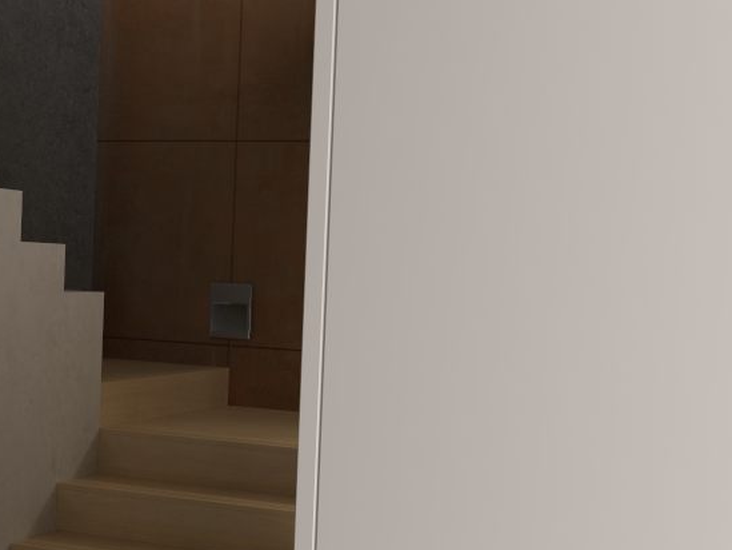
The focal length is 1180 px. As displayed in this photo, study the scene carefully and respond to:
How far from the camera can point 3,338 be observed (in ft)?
13.9

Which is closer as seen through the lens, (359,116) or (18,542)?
(359,116)

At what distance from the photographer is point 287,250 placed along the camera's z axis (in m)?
5.55

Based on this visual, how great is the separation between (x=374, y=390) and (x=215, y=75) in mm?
4871

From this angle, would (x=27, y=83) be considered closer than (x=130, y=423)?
No

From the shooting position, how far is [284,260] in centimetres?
555

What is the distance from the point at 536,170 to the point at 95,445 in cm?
403

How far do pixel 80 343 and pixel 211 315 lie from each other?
1.13 meters

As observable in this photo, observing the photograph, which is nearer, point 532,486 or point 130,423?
point 532,486

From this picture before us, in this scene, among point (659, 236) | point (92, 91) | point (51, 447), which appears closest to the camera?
point (659, 236)

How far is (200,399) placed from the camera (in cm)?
544

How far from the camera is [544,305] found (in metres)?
0.96

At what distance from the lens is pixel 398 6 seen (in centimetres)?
101

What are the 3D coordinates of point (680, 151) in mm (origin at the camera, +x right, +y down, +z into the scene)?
(246, -96, 915)

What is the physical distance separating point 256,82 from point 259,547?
2.37 meters

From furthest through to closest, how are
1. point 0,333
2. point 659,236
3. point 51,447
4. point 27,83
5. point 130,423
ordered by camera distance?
1. point 27,83
2. point 130,423
3. point 51,447
4. point 0,333
5. point 659,236

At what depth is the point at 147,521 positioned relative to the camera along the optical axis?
436cm

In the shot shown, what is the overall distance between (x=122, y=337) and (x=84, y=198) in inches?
27.8

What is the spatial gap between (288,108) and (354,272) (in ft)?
15.1

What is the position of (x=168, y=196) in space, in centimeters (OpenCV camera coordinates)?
(-96, -38, 581)

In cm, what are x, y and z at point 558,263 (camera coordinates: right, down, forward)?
(16, -1, 95)

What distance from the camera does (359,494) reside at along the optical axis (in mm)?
1021

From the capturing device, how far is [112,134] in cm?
595
